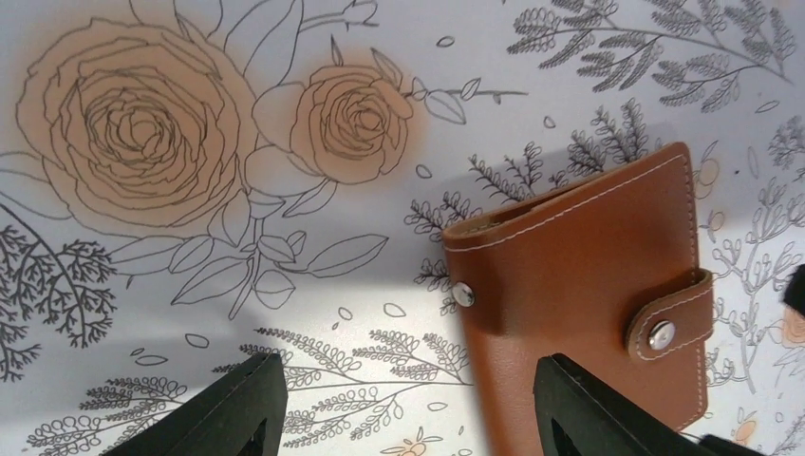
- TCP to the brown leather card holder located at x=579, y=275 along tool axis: 0.02 m
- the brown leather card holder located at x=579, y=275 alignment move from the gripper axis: 0.04 m to the right, 0.01 m up
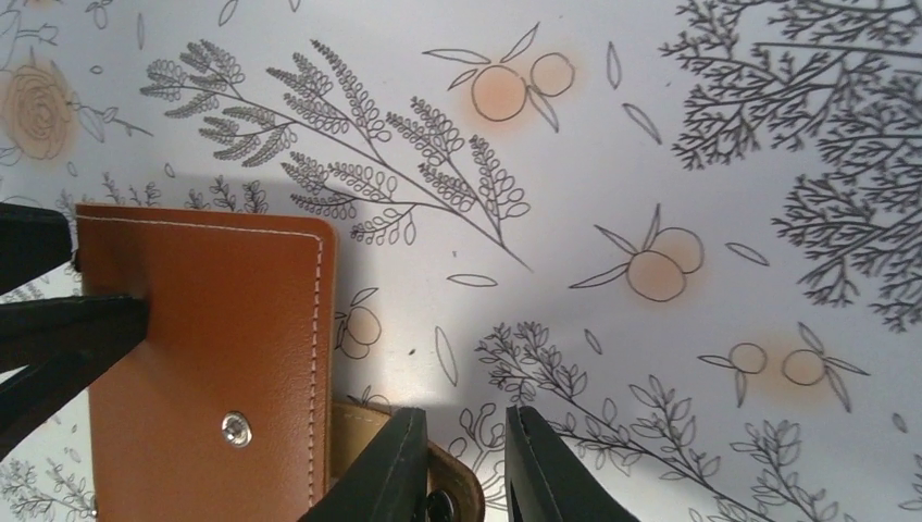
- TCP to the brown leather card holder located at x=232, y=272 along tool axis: 0.02 m
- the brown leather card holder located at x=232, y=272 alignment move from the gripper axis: 0.06 m to the left, 0.02 m up
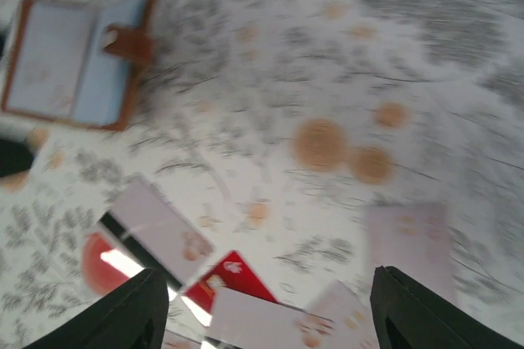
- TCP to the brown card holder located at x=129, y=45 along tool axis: 0.15 m
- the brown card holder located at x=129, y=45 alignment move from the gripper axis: 0.09 m to the left, 0.05 m up
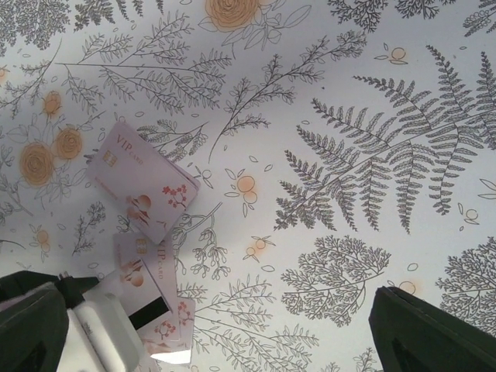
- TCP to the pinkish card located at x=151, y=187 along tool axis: 0.16 m
